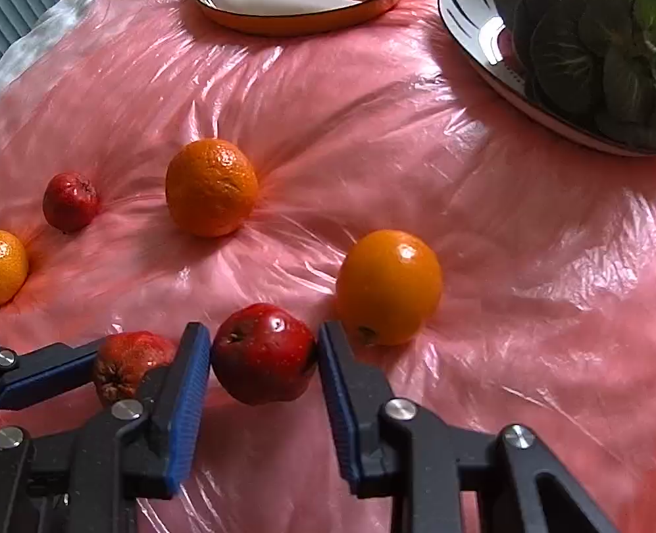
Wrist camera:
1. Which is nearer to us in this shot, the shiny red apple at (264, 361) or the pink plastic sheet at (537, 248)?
Going with the shiny red apple.
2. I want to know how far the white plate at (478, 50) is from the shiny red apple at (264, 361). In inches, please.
~8.0 in
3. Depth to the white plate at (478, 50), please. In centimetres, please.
I'd say 20.0 cm.
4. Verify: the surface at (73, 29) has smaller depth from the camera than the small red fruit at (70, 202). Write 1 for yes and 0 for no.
0
